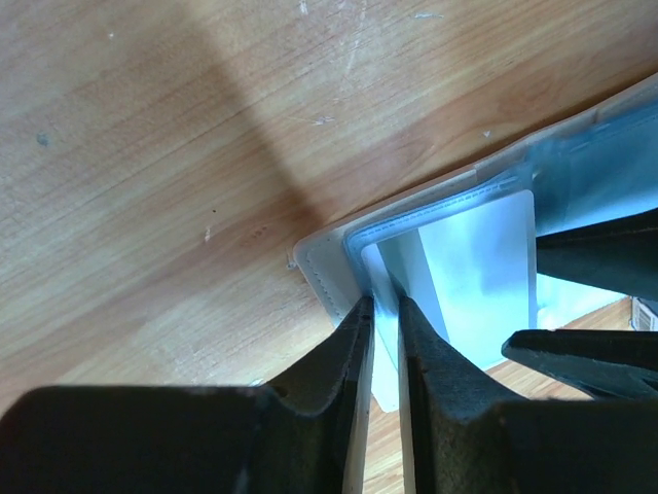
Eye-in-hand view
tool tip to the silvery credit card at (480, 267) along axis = 9 mm
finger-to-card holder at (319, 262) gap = 29 mm
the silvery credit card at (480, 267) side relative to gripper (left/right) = right
